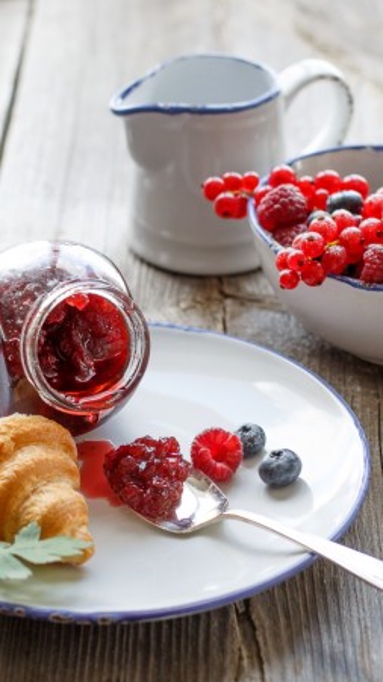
Q: Camera distance of the blueberry near [280, 469] in m? A rough figure will do. Number only.
A: 0.63
Q: Hey, which is nearer the camera, the white ceramic pitcher or the glass jar rim near [133, 335]?
A: glass jar rim
Q: Give the 3D distance separating the blueberry near [280, 469] and the white ceramic pitcher near [211, 143]. Give it in m. A rough figure will do. Number only.
A: 0.21
